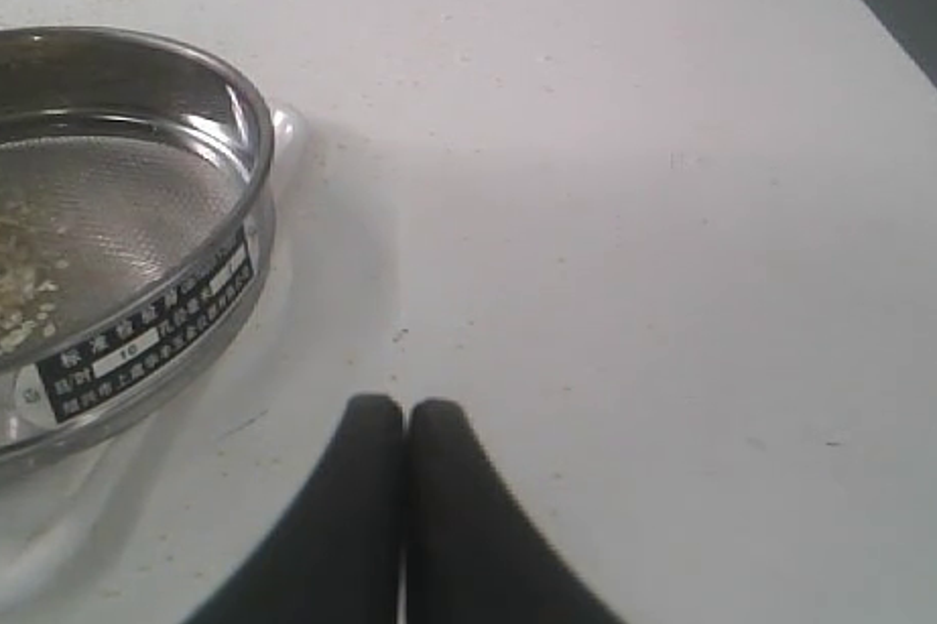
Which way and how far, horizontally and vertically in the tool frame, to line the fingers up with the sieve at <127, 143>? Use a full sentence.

Move the gripper 11.6 centimeters to the left and 5.4 centimeters down.

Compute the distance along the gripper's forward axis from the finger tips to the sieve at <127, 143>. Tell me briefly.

Around 31.7 centimeters forward.

